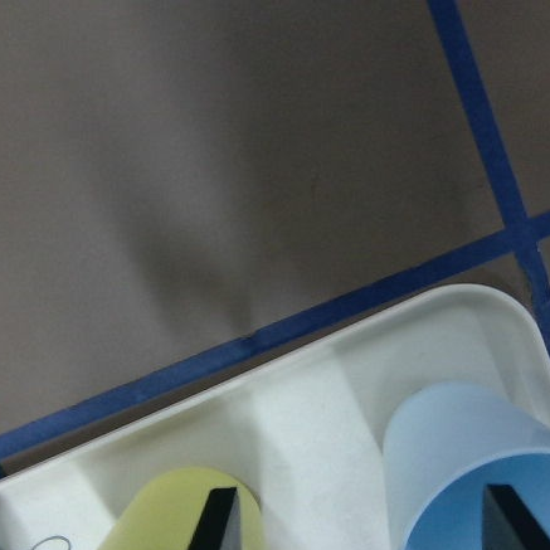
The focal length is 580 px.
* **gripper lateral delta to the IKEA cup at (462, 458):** 30 mm right
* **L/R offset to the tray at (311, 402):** 14 mm left
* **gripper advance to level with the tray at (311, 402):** 85 mm
